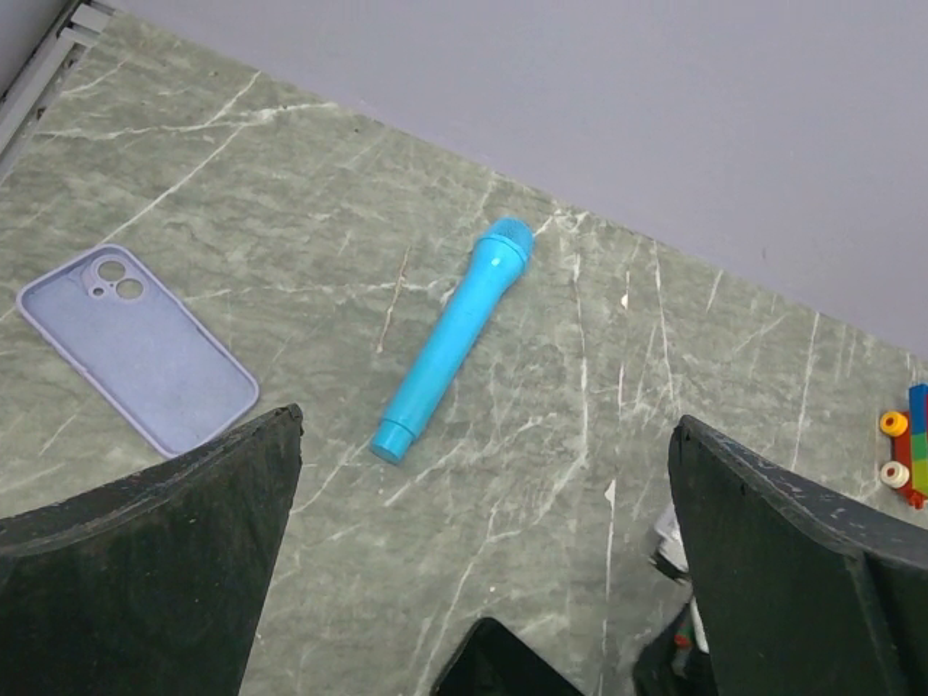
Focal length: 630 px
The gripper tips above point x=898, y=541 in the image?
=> Yes.
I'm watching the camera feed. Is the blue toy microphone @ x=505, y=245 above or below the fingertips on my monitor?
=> Above.
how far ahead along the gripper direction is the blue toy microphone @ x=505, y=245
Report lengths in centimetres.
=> ~32.5 centimetres.
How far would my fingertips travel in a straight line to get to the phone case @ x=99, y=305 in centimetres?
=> ~38.8 centimetres.
